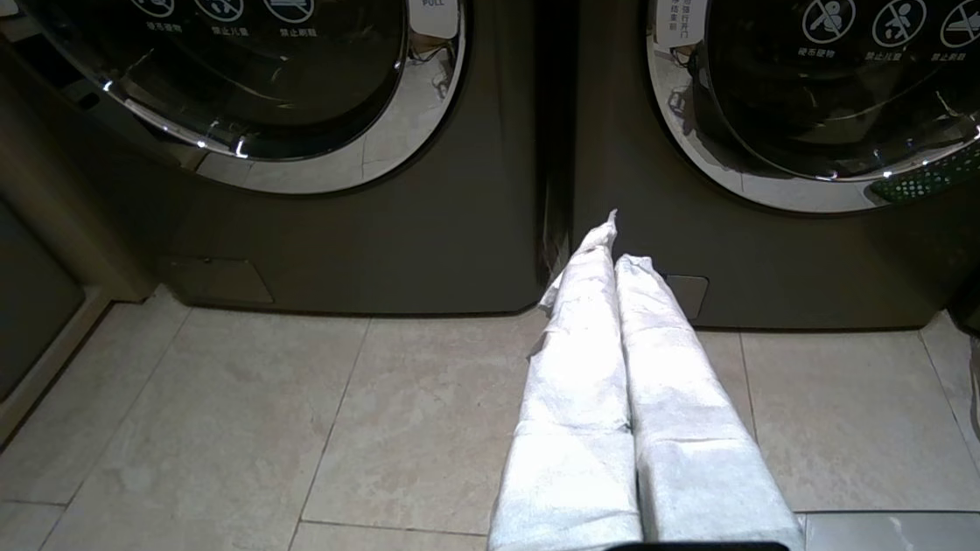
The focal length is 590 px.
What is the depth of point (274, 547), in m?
0.81
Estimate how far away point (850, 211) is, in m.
0.81
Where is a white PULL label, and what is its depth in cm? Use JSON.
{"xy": [678, 28], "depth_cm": 63.5}
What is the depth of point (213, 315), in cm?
105.7
